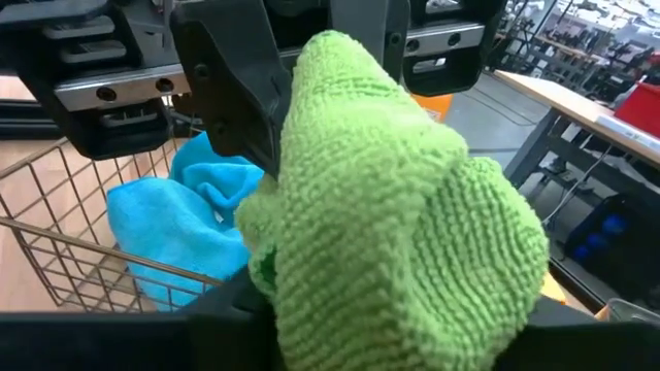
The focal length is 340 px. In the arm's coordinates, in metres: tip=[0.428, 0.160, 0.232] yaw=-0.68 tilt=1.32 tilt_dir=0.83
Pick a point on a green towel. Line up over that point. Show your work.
Green towel: pixel (393, 231)
Going straight down, the gripper lands: below the picture
Gap right in the picture: about -0.011 m
Gap up in the picture: about -0.041 m (measured parallel to the ground, though from here the point appears above the landing spot)
Picture right, in the arm's axes = (cos(yaw), sin(yaw)) = (cos(-0.68), sin(-0.68)) = (0.778, -0.629)
Picture up, in the arm's axes = (-sin(yaw), cos(yaw)) = (0.629, 0.778)
Move = gap right * picture right + gap up * picture up = -0.011 * (0.778, -0.629) + (-0.041) * (0.629, 0.778) = (-0.034, -0.025) m
Target = tip + move = (0.428, 0.160) + (-0.034, -0.025) = (0.394, 0.135) m
Distance to move = sqrt((-0.034)^2 + (-0.025)^2) = 0.042 m
Already lined up (within 0.02 m)? 0.042 >= 0.02, so no
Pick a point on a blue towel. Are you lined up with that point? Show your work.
Blue towel: pixel (170, 214)
Going straight down, the gripper lands: below the picture
Gap right in the picture: about -0.135 m
Gap up in the picture: about 0.172 m
Picture right, in the arm's axes = (cos(yaw), sin(yaw)) = (cos(-0.68), sin(-0.68)) = (0.778, -0.629)
Picture up, in the arm's axes = (-sin(yaw), cos(yaw)) = (0.629, 0.778)
Move = gap right * picture right + gap up * picture up = -0.135 * (0.778, -0.629) + 0.172 * (0.629, 0.778) = (0.003, 0.219) m
Target = tip + move = (0.428, 0.160) + (0.003, 0.219) = (0.431, 0.379) m
Distance to move = sqrt(0.003^2 + 0.219^2) = 0.219 m
Lined up (within 0.02 m)? 0.219 >= 0.02, so no
